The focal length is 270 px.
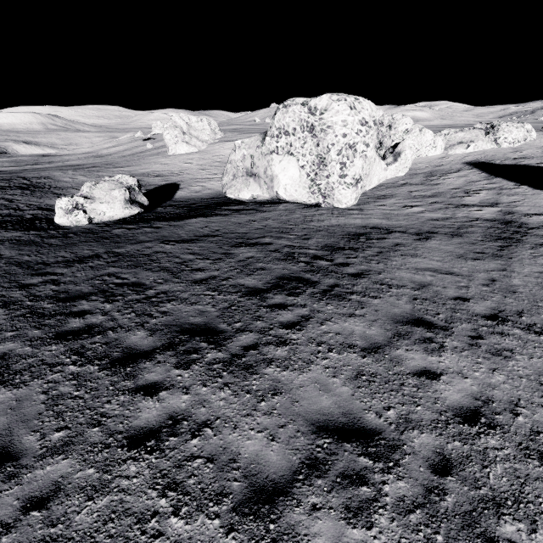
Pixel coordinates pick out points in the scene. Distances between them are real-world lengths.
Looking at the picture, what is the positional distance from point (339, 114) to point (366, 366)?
16461 millimetres

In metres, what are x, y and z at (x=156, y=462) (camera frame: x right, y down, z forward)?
(-1.78, 2.96, 4.20)

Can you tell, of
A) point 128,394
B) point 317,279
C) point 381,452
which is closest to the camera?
point 381,452

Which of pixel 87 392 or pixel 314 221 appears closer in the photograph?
pixel 87 392

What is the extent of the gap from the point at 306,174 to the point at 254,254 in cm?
982

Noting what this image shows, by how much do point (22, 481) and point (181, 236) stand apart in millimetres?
12170

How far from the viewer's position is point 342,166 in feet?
59.6

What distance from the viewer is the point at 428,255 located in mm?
11852

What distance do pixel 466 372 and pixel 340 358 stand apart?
2.68 metres

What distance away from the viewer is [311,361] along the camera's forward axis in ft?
20.3

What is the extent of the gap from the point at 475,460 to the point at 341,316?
405 centimetres

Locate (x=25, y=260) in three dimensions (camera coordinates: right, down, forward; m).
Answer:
(-10.43, -0.45, 11.48)

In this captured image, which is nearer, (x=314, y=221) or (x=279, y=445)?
(x=279, y=445)

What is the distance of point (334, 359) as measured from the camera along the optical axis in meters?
6.25

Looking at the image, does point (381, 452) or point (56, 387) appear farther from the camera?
point (56, 387)

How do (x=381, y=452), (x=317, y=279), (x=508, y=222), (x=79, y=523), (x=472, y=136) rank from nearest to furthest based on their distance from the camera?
(x=79, y=523)
(x=381, y=452)
(x=317, y=279)
(x=508, y=222)
(x=472, y=136)

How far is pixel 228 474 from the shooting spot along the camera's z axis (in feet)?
13.3

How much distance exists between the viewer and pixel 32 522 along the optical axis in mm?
3535

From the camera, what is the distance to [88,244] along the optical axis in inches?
535

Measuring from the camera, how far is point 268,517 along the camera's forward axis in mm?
3602

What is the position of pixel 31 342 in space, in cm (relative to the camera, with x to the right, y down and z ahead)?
(-591, 175, 670)

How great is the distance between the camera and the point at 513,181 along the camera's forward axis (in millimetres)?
21891

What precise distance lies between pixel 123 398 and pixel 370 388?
192 inches
